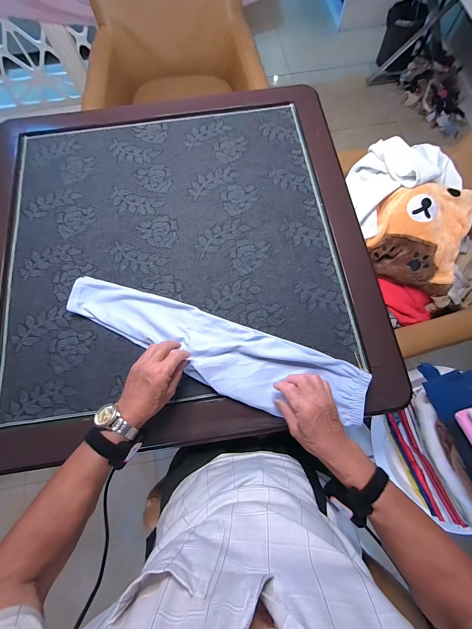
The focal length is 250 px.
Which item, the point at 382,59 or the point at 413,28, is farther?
the point at 382,59

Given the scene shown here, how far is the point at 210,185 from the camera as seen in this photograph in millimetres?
693

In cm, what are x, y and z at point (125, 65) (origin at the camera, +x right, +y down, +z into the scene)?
(-48.1, -108.5, 114.5)

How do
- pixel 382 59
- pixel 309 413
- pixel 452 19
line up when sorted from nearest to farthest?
pixel 309 413 < pixel 452 19 < pixel 382 59

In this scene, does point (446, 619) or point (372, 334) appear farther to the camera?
point (372, 334)

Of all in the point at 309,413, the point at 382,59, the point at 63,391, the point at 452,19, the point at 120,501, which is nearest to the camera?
the point at 309,413

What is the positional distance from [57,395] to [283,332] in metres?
0.505

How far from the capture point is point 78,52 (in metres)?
1.668

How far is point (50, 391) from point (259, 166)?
2.472 ft

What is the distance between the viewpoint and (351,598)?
0.753ft

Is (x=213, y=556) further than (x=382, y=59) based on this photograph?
No

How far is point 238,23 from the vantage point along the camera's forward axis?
112.0 centimetres

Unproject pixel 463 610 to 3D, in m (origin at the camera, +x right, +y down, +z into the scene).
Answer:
(0.254, 0.330, 0.270)

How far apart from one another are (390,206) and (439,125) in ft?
5.353

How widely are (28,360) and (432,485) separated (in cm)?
99.2

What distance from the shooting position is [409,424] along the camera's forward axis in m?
0.614

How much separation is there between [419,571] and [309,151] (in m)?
0.879

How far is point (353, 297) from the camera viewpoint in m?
0.584

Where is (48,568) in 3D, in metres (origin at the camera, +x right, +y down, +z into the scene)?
(-0.238, 0.325, 0.319)

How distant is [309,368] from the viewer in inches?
20.99

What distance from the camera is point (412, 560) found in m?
0.314

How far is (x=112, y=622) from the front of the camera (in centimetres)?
21.9

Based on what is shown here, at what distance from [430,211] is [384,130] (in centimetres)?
145.4
